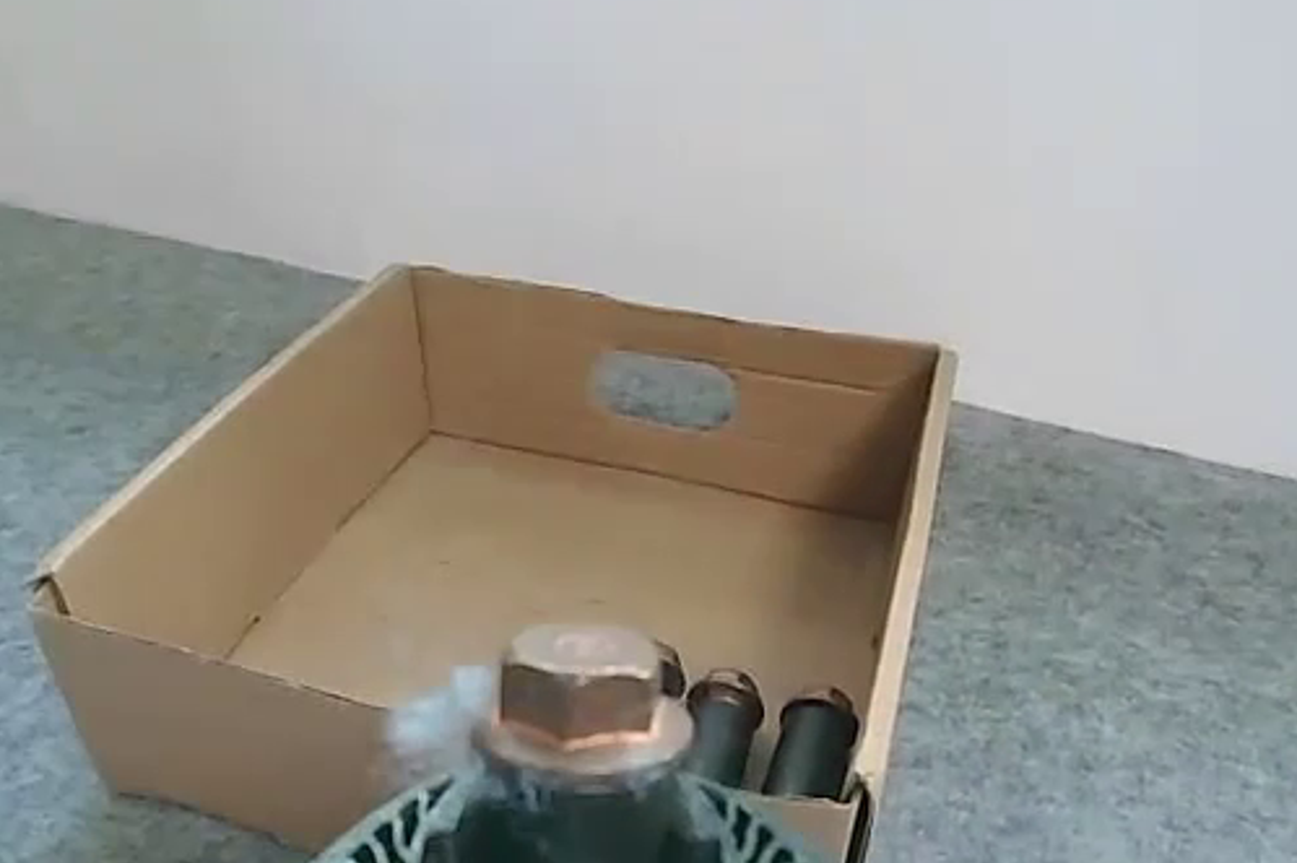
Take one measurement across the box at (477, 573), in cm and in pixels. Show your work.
Actual size ≈ 18.9 cm
Endpoints: (91, 515), (908, 639)
Size in the image = √((908 - 91)² + (639 - 515)²) = 826 px
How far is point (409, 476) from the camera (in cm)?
40.0
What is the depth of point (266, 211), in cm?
51.3
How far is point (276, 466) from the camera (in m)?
0.335
